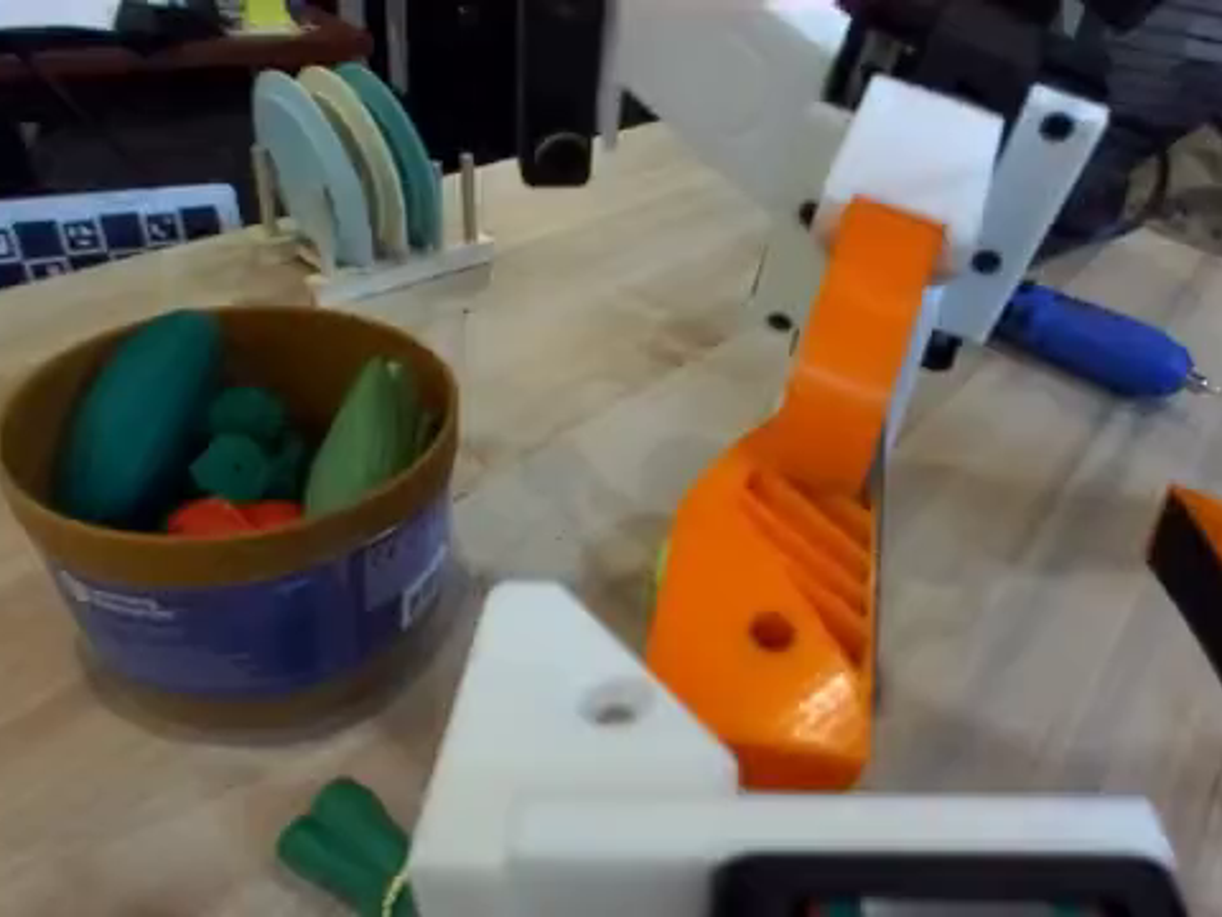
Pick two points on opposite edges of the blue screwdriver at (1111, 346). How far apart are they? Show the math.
Actual size ≈ 4.5 cm
Edges: (1097, 383), (1124, 317)
Size in the image = √((1124 − 1097)² + (383 − 317)²) = 71 px
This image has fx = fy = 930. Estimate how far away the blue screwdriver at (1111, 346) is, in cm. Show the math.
Depth = focal length × actual size ÷ size in the image = 930 × 4.5 ÷ 71 = 58.9 cm
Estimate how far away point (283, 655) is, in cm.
28.6
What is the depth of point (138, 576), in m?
0.256
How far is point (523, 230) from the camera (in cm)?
68.2
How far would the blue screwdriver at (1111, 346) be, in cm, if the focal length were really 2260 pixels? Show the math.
Depth = focal length × actual size ÷ size in the image = 2260 × 4.5 ÷ 71 = 143.2 cm
